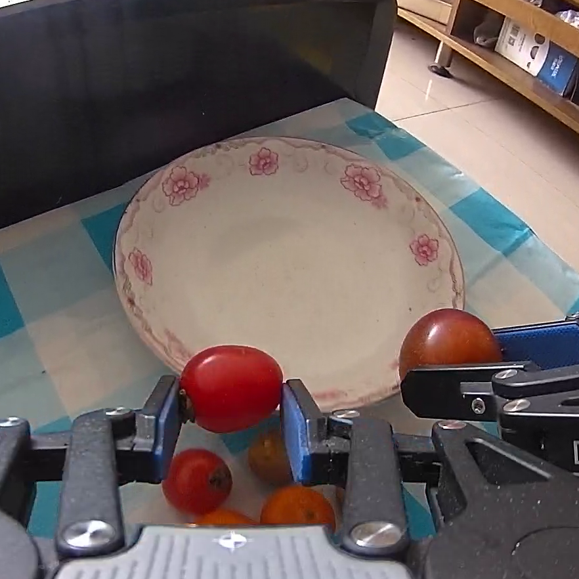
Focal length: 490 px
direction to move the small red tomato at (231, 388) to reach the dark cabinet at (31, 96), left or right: left
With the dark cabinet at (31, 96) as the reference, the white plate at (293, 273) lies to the right in the picture.
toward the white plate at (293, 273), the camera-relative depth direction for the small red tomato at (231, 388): farther
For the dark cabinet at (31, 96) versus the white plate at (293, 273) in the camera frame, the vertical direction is up.
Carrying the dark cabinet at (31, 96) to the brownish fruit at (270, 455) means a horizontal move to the right in the frame.
